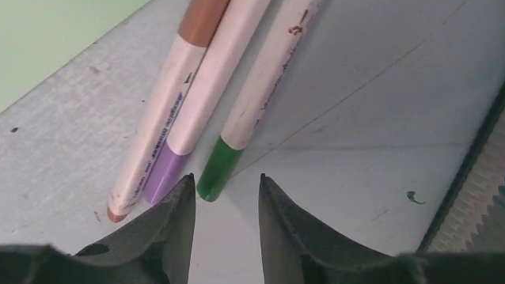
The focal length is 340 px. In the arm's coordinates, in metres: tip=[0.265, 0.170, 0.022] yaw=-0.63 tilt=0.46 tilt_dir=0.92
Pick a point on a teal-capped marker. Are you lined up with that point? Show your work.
Teal-capped marker: at (211, 180)
Where the gripper would land: (226, 176)
Offset right in the image ~ -0.007 m
Offset up in the image ~ -0.003 m
Image right, in the arm's axes = (cos(yaw), sin(yaw)) = (cos(-0.63), sin(-0.63)) = (0.808, -0.589)
Image up, in the arm's axes = (-sin(yaw), cos(yaw)) = (0.589, 0.808)
Move = offset right * image right + offset up * image up = -0.007 * (0.808, -0.589) + (-0.003) * (0.589, 0.808) = (-0.007, 0.002) m
New position = tip + move = (0.265, 0.170) + (-0.007, 0.002) = (0.258, 0.172) m
Length of the move = sqrt((-0.007)**2 + 0.002**2) = 0.007 m
Lined up (within 0.02 m)? 0.007 < 0.02, so yes
